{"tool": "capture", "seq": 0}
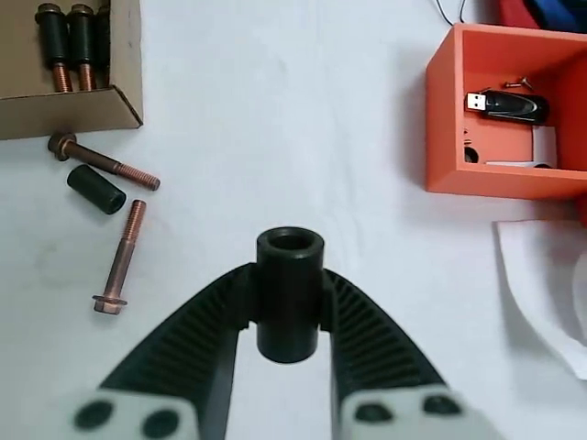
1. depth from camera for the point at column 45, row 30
Close to 289 millimetres.
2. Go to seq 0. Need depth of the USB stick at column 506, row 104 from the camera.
It's 301 millimetres away.
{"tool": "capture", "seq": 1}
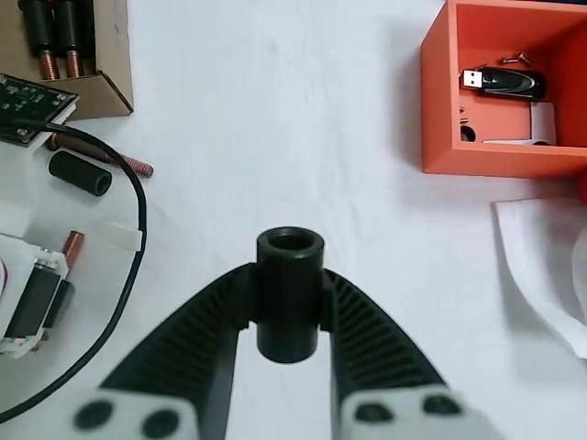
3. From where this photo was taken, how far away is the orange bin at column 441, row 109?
Close to 265 millimetres.
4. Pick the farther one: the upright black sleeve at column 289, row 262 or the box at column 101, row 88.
The box is farther.
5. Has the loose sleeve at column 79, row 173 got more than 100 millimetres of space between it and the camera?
yes
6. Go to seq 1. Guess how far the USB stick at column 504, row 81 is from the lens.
It's 294 millimetres away.
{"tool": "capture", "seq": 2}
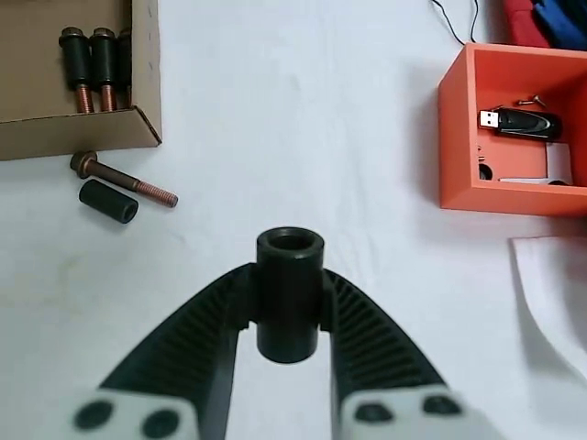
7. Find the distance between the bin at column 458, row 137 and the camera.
I'd estimate 275 millimetres.
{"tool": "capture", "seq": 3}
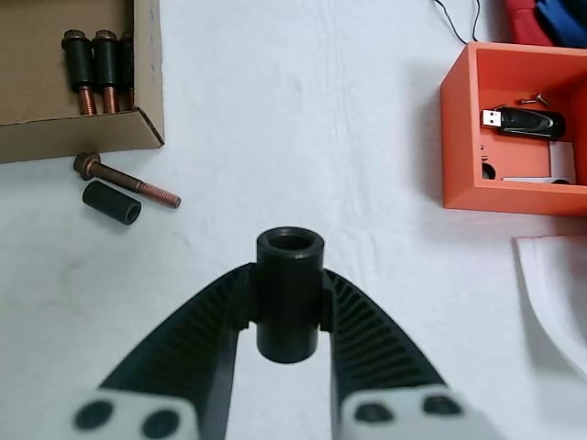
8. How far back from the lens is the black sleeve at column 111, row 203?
It's 277 millimetres away.
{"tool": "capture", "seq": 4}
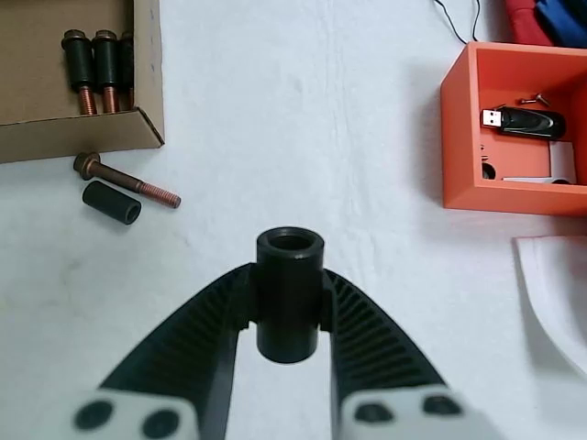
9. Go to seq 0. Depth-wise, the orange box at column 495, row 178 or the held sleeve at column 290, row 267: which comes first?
The closer one is the held sleeve.
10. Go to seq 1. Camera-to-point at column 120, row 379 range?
Roughly 86 millimetres.
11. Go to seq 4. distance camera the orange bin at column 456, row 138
284 millimetres, roughly.
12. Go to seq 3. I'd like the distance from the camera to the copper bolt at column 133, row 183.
Looks like 286 millimetres.
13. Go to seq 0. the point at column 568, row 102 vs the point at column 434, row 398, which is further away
I think the point at column 568, row 102.
